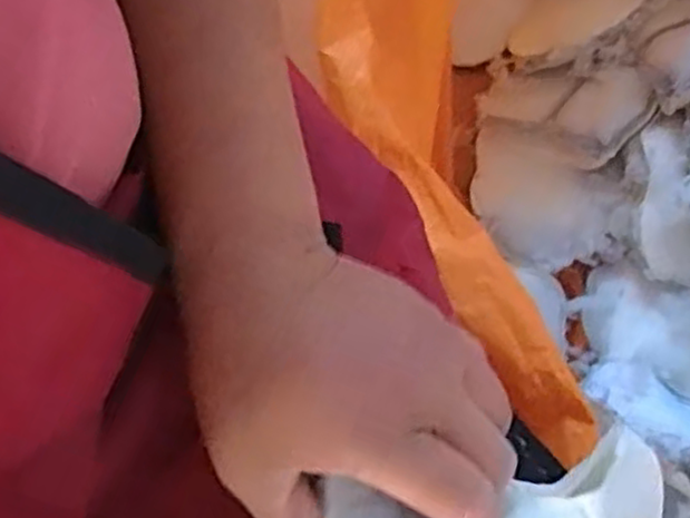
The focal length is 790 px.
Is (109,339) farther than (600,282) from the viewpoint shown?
No

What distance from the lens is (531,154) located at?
773 millimetres

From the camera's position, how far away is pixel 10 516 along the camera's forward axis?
24.0cm

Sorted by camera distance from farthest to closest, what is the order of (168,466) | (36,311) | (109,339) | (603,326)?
(603,326), (168,466), (109,339), (36,311)

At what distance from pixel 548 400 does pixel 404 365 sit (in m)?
0.33

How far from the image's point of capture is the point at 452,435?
27.5cm

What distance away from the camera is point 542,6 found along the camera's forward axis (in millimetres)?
813

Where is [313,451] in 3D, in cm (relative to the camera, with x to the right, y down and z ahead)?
(-1.0, 6.4, 27.3)

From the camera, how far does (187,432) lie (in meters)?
0.37

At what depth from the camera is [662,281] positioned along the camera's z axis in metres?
0.72

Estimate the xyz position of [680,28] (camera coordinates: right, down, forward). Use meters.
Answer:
(0.310, -0.213, 0.694)

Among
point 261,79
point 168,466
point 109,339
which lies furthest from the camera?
point 168,466

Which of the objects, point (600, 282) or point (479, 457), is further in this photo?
point (600, 282)

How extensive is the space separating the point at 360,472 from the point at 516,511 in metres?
0.06

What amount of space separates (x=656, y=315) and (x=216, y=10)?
22.52 inches

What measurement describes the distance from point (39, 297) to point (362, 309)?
0.377ft

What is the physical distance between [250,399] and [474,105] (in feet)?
1.98

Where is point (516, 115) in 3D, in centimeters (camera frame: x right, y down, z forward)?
(17.0, -14.2, 76.5)

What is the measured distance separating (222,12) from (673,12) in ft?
1.85

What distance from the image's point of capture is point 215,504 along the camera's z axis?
370mm

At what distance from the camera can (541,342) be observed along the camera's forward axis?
562 mm

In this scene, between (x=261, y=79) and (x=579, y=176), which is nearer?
(x=261, y=79)

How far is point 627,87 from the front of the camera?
2.361 ft
